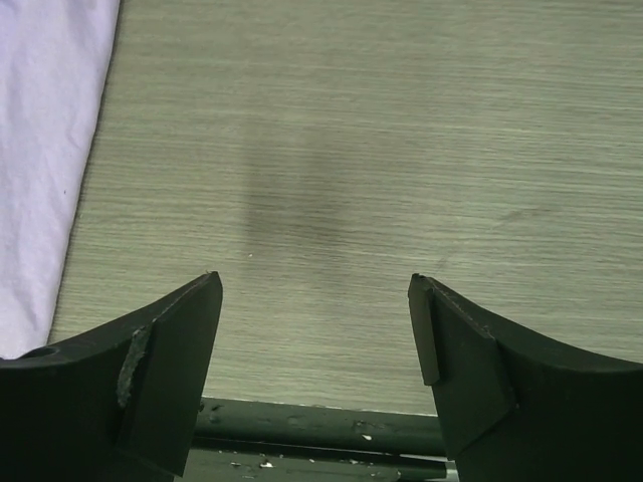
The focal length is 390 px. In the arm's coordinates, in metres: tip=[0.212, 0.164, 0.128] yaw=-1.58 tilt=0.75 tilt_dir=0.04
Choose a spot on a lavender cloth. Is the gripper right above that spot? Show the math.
Lavender cloth: at (56, 42)
Where the gripper would land: (327, 247)
Offset right in the picture ≈ -0.165 m
Offset up in the picture ≈ 0.125 m
Picture right, in the arm's axes = (cos(yaw), sin(yaw)) = (cos(-1.58), sin(-1.58)) = (-0.009, -1.000)
Picture up, in the arm's axes = (-sin(yaw), cos(yaw)) = (1.000, -0.009)
Move = offset right · picture right + offset up · picture up = -0.165 · (-0.009, -1.000) + 0.125 · (1.000, -0.009) = (0.126, 0.164) m
Target = tip + move = (0.212, 0.164) + (0.126, 0.164) = (0.338, 0.328) m
Distance to move = √(0.126² + 0.164²) = 0.207 m
Lined up (within 0.02 m)? 0.207 ≥ 0.02, so no
